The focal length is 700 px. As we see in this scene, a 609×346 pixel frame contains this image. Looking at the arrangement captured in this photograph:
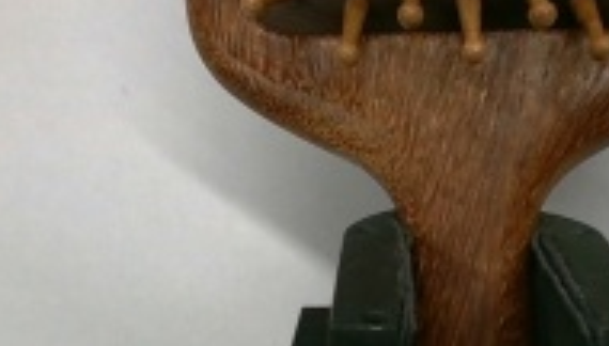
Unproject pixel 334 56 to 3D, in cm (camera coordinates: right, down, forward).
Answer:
(0.4, -1.3, 8.3)

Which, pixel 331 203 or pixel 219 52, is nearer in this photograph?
pixel 219 52

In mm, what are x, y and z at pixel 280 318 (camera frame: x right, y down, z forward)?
(-4, 28, 135)

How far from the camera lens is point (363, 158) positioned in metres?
0.08

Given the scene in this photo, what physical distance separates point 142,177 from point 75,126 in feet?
0.06

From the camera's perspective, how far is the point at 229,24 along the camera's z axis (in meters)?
0.09

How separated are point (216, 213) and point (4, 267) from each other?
0.04m

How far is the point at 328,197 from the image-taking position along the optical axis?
14.2 centimetres

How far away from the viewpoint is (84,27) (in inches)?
6.43

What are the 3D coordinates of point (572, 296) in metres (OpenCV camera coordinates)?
(0.029, 0.013, 0.071)

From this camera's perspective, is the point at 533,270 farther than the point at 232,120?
No

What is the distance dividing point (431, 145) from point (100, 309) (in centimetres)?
8.7

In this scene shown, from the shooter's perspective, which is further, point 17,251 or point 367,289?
point 17,251

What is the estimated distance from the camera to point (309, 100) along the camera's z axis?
0.08 m

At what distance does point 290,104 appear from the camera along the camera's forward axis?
0.277 feet

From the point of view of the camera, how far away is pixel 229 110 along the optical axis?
0.497 feet

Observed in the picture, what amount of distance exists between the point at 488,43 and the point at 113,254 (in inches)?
3.67

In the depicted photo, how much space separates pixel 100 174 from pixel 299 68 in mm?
79

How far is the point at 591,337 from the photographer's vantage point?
0.211 ft

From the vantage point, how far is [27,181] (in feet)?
0.50
